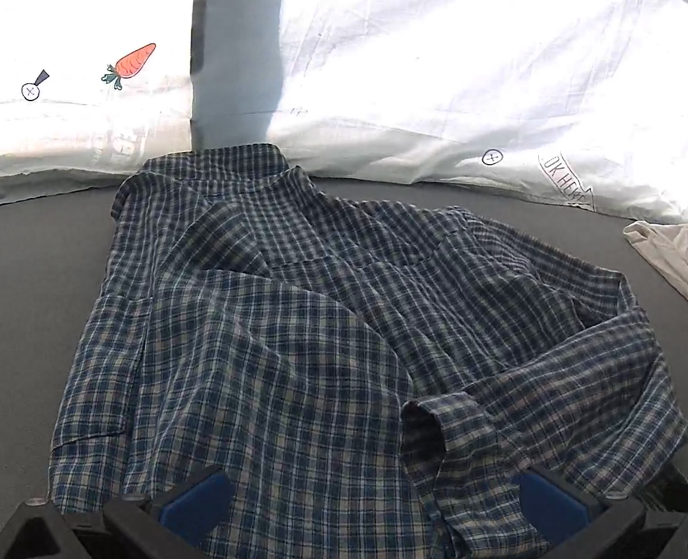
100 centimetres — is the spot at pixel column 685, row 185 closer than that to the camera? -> Yep.
